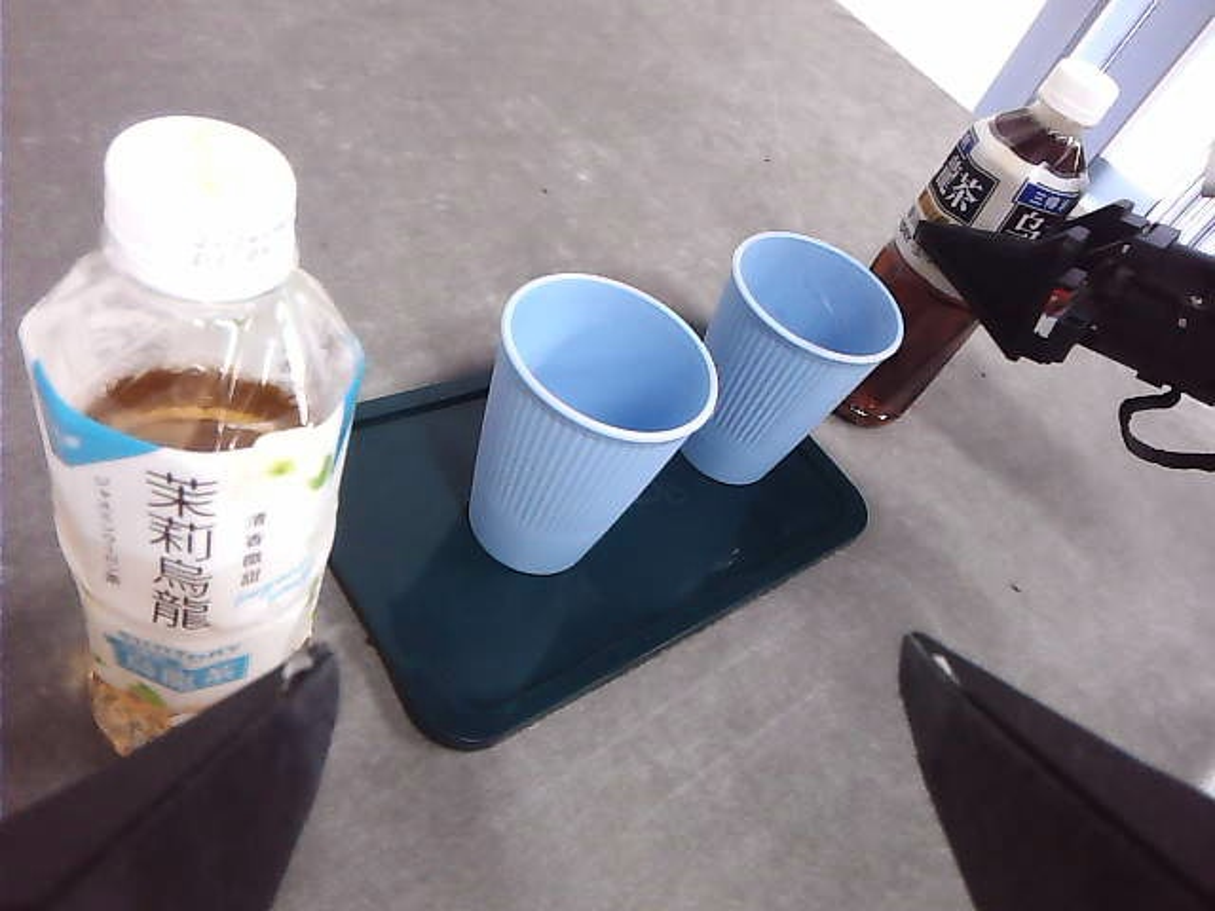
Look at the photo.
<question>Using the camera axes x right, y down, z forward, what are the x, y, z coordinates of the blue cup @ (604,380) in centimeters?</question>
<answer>(-0.7, -3.3, 36.5)</answer>
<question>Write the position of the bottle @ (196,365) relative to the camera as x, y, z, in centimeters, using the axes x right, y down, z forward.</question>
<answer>(-7.9, -1.7, 16.1)</answer>
